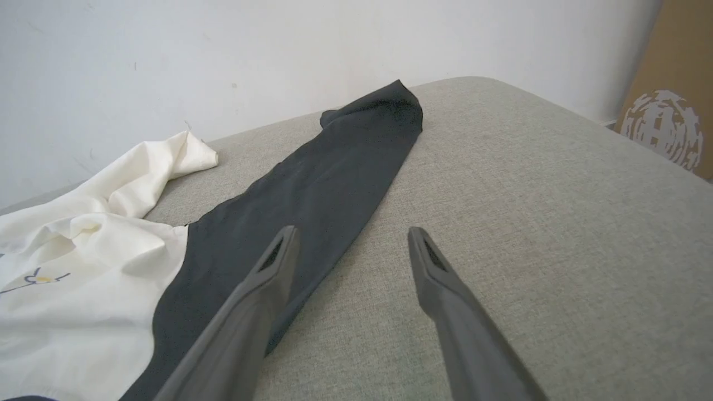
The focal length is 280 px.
**Question:** What's nearer the camera in this picture, the spot at pixel [260, 211] or the plain white wall near [223, 55]?
**Answer:** The spot at pixel [260, 211].

**Question:** Find the depth of the spot at pixel [259, 96].
**Answer:** I'd estimate 55.6 cm.

**Question:** How do the spot at pixel [557, 115] and the spot at pixel [316, 202] compare, which is closer to the camera?
**Answer:** The nearer one is the spot at pixel [316, 202].

**Question:** Camera distance of the spot at pixel [145, 307]?
**Answer:** About 15.3 cm from the camera.

**Question:** Find which of the spot at pixel [463, 109] and the spot at pixel [220, 296] lies farther from the camera.
**Answer:** I think the spot at pixel [463, 109].

